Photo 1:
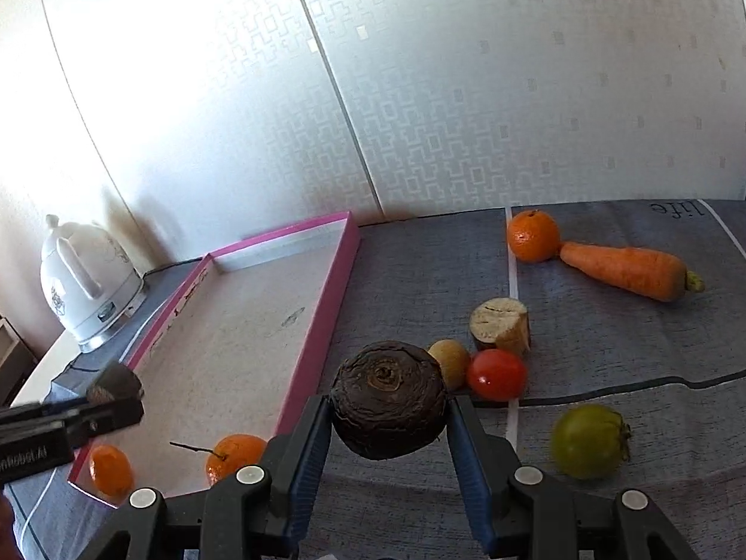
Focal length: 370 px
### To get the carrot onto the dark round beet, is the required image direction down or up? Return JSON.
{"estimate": "down"}

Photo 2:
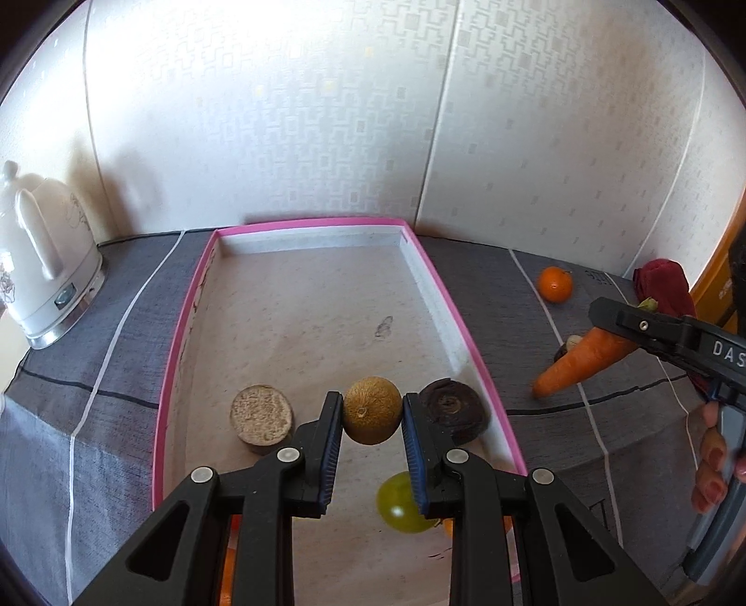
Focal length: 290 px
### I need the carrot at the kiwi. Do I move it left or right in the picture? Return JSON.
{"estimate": "left"}

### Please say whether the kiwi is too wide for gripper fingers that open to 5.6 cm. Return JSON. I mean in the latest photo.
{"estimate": false}

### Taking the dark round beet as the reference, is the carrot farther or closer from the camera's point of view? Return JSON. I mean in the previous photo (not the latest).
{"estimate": "farther"}

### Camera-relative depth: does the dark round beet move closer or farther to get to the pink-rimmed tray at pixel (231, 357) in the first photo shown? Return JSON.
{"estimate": "farther"}

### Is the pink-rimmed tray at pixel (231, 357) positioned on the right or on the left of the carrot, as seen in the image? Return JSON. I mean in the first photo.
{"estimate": "left"}

